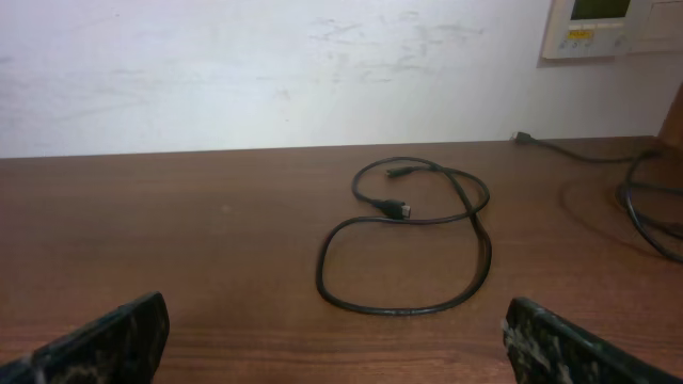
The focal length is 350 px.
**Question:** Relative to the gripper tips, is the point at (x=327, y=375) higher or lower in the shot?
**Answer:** lower

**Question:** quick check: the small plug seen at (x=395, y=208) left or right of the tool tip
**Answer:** right

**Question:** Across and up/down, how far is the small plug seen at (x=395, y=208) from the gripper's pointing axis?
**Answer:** 67 millimeters to the right and 123 millimeters down

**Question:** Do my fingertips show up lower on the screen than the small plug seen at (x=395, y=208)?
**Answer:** yes

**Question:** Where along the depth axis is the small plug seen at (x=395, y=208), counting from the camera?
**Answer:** 420 millimeters

